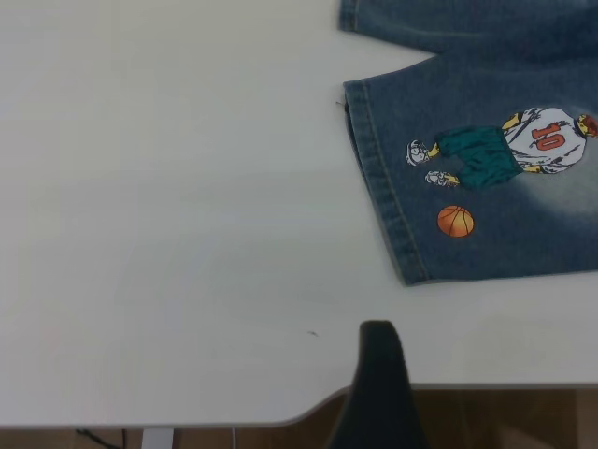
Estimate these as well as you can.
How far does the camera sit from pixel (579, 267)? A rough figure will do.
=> 16 inches.
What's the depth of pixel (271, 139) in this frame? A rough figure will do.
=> 18 inches.
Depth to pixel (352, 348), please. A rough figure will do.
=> 15 inches.
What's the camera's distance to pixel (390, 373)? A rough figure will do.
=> 4 inches.
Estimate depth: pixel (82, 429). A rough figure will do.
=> 14 inches.
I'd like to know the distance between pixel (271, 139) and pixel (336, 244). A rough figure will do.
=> 4 inches.
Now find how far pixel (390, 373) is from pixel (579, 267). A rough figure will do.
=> 14 inches.
